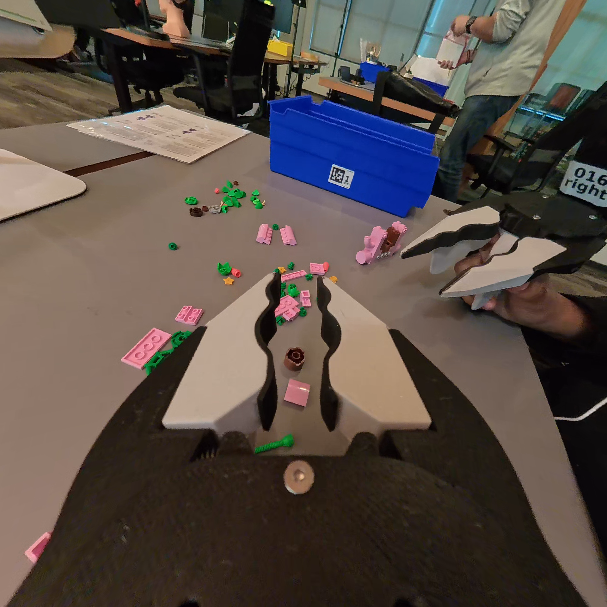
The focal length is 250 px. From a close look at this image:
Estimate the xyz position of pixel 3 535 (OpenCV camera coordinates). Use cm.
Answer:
(-13.5, 10.4, 11.4)

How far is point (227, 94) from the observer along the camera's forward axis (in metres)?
1.908

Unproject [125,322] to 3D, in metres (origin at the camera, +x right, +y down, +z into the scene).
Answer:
(-0.140, 0.015, 0.200)

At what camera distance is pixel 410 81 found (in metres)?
1.319

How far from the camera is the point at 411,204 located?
43.1 cm

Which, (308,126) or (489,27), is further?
(489,27)

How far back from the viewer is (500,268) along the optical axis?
0.186m

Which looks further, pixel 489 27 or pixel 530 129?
pixel 530 129

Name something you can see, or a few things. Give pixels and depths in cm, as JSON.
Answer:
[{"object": "small pink curved tile", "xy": [297, 392], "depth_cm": 18.4}, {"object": "small round brown stud brick", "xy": [294, 358], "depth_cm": 19.7}, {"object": "big blue plastic bin", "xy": [351, 154], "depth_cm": 40.9}, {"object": "wide grey table", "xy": [98, 262], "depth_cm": 23.6}]

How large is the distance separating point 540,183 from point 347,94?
173.3 cm

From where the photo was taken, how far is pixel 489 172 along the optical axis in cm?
185.7

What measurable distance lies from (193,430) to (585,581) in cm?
24.4

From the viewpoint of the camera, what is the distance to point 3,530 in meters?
0.115

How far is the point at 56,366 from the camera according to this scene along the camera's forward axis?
0.167 metres

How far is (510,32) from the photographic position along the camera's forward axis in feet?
4.188

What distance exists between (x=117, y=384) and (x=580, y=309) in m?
0.428

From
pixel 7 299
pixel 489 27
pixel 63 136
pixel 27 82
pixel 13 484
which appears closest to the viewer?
pixel 13 484

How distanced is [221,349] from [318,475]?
0.163ft
